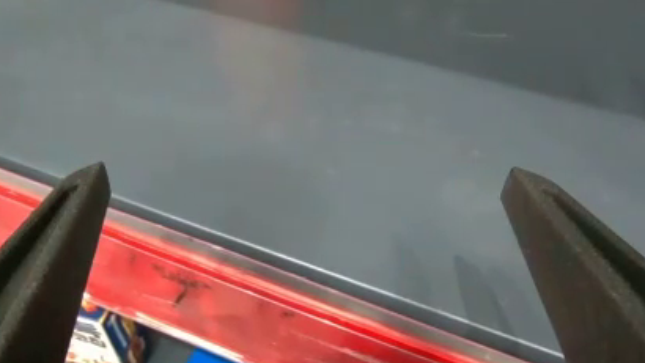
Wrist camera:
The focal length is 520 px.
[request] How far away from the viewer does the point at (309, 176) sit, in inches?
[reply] It's 7.8 inches away.
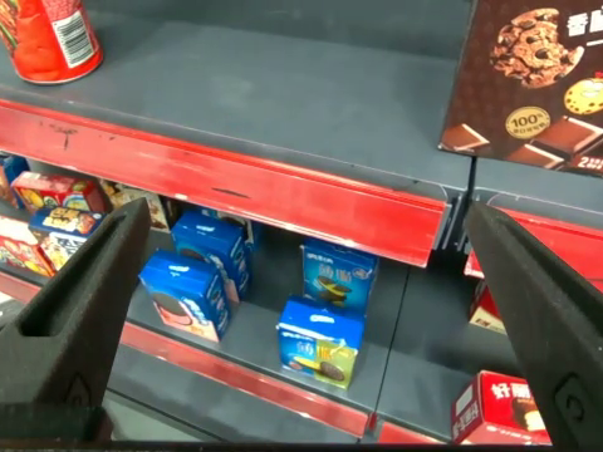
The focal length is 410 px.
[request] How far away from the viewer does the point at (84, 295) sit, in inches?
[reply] It's 3.3 inches away.
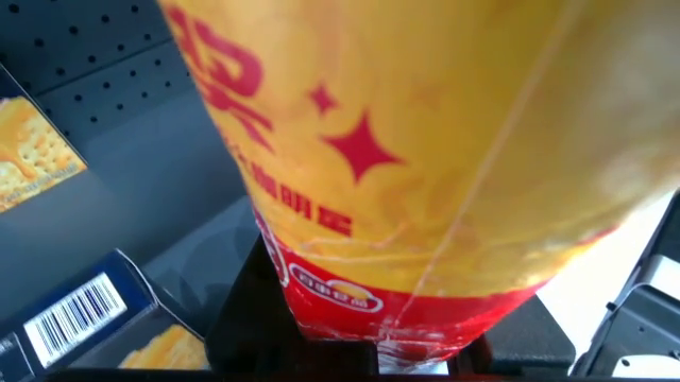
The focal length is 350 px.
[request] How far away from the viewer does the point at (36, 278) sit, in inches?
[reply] It's 11.1 inches away.
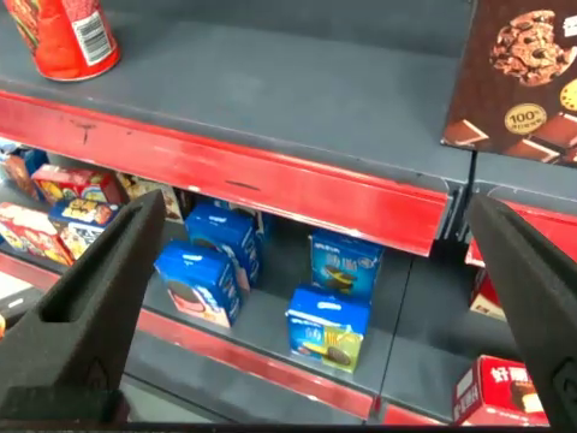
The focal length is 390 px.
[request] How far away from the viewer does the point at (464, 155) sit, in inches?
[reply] It's 11.0 inches away.
